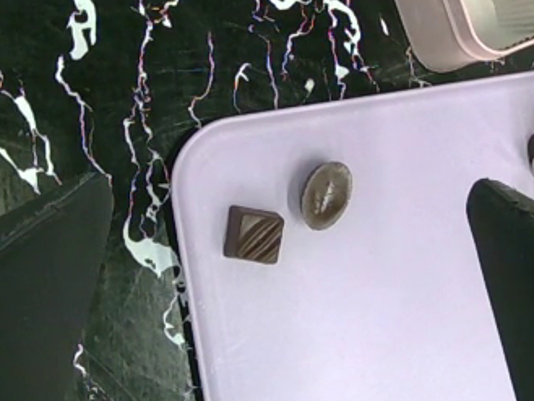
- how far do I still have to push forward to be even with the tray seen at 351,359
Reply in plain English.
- The tray seen at 351,359 lies ahead of the gripper tips, along the gripper axis, by 3.8 centimeters.
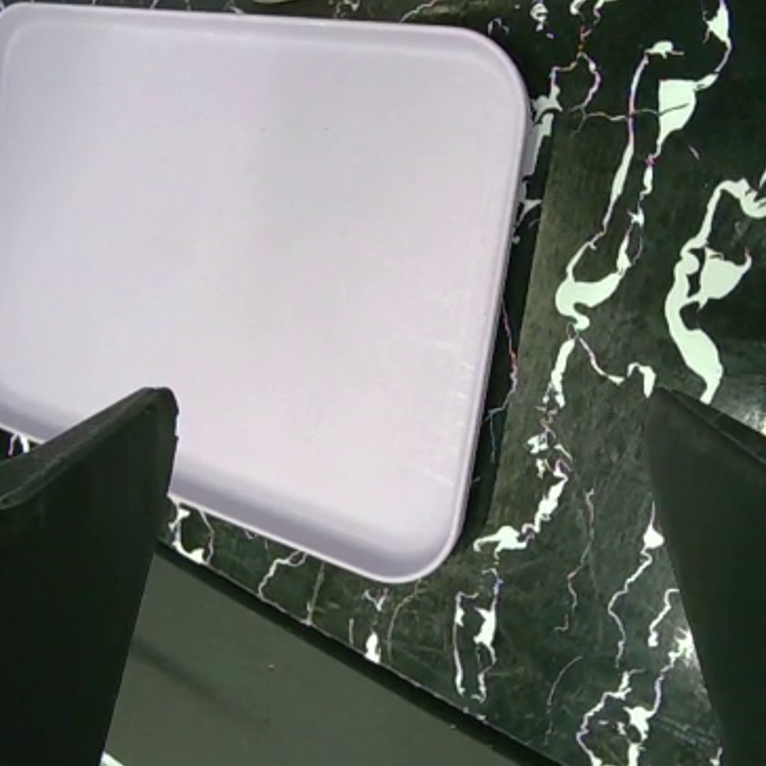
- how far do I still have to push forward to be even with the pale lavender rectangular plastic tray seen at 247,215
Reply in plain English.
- The pale lavender rectangular plastic tray seen at 247,215 lies ahead of the gripper tips, along the gripper axis, by 18.5 centimeters.
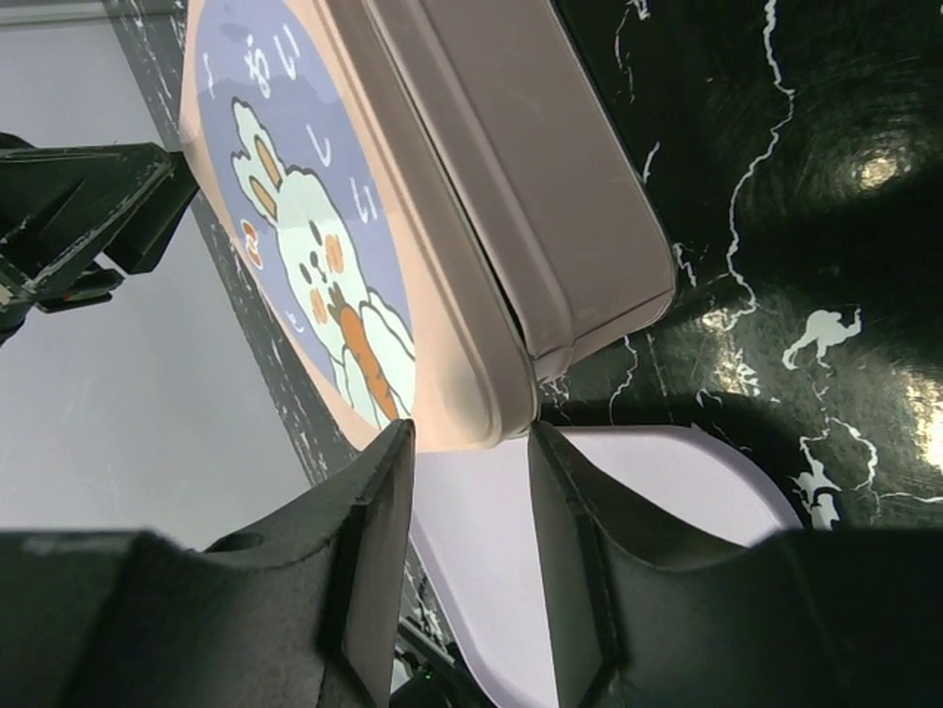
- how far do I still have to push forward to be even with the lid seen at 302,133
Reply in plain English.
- The lid seen at 302,133 lies ahead of the gripper tips, along the gripper axis, by 8.2 centimeters.
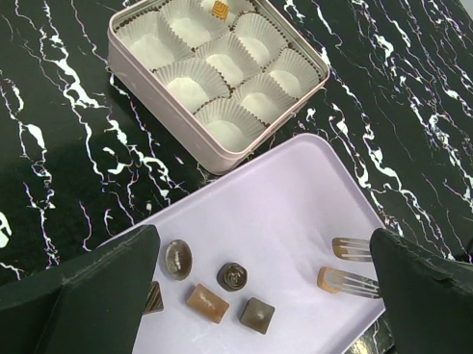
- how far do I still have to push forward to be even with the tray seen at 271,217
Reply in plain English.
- The tray seen at 271,217 lies ahead of the gripper tips, along the gripper axis, by 15.9 centimeters.
